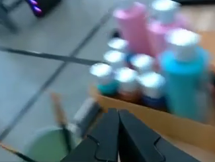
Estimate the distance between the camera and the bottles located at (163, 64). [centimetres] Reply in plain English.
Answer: That's 24.4 cm.
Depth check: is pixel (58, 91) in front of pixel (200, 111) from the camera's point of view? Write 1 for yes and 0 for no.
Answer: 0
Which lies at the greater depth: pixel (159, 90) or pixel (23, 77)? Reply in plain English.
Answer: Farther: pixel (23, 77)
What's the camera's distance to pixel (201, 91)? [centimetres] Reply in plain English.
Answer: Its depth is about 23.9 cm.
